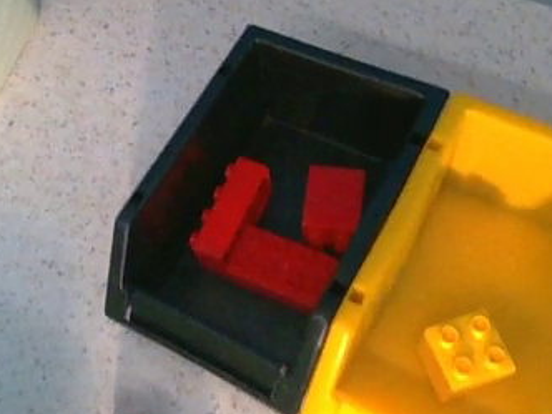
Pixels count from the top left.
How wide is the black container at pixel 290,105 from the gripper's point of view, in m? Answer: ~0.118m
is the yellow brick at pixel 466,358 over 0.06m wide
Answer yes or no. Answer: No
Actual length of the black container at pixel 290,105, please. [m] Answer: ~0.182m
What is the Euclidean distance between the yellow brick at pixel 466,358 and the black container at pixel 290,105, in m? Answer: ~0.184m
